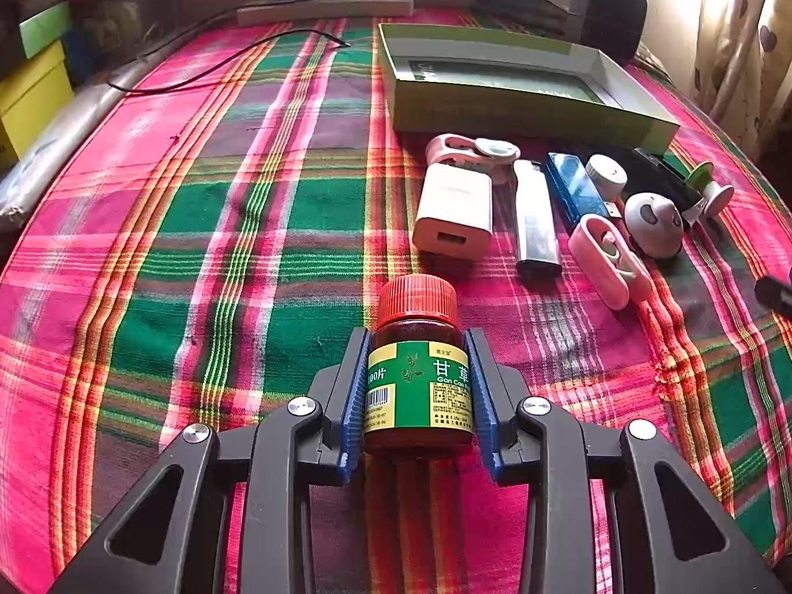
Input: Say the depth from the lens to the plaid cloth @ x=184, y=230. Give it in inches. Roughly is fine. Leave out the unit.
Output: 6
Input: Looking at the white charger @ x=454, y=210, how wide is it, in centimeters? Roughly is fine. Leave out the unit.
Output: 3
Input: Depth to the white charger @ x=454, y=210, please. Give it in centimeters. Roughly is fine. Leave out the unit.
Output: 15
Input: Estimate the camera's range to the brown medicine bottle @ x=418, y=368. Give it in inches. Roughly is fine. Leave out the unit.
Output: 4
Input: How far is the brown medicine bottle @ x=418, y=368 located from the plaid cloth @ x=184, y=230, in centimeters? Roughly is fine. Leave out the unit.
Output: 14
